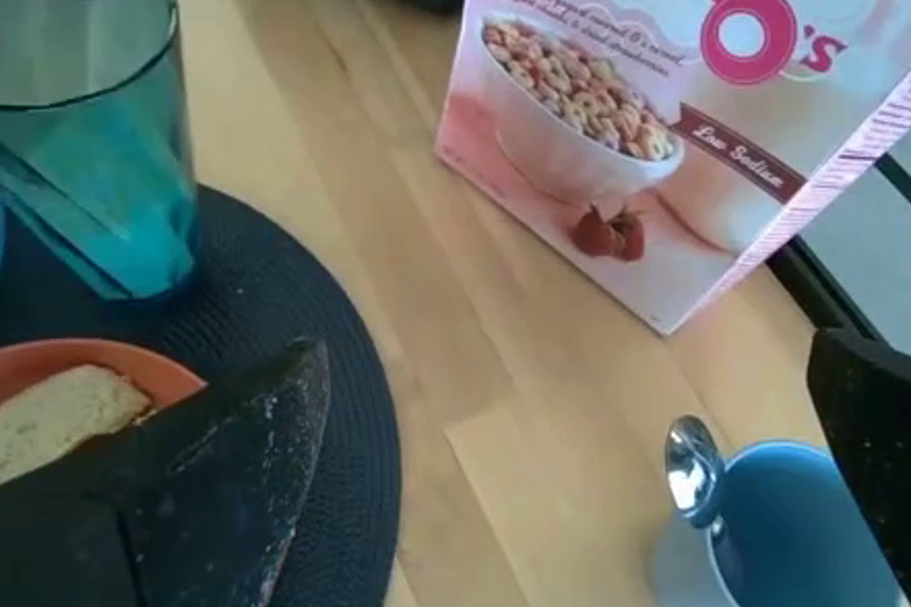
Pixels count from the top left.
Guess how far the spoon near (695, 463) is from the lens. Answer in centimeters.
23.5 centimeters.
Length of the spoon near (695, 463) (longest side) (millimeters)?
39 millimeters.
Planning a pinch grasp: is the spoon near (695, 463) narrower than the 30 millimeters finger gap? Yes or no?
Yes.
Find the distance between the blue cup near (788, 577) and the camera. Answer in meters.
0.274 meters.
